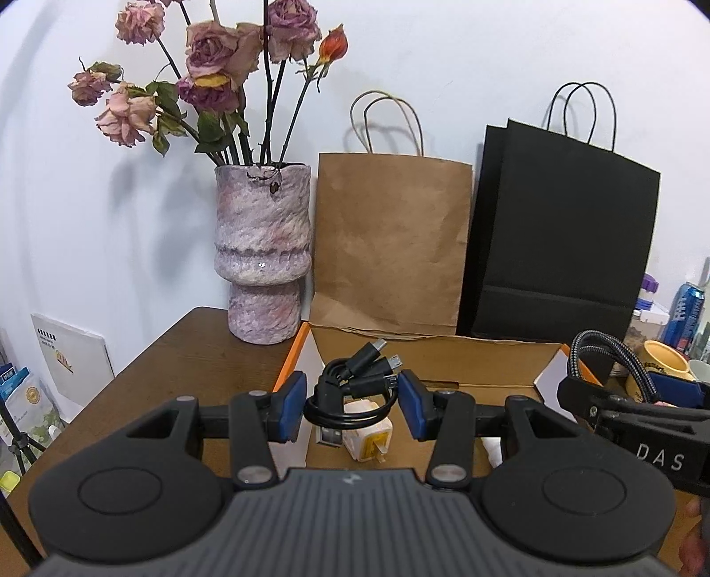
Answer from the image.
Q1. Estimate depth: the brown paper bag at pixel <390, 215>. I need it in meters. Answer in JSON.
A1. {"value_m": 0.411}

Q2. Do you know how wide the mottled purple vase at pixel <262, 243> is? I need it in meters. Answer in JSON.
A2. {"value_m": 0.125}

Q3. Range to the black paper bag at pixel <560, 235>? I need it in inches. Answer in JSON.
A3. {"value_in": 13.4}

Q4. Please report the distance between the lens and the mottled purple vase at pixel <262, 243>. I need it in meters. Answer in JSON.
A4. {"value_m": 0.377}

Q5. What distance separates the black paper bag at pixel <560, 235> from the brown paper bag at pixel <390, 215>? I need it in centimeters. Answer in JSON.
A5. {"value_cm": 21.8}

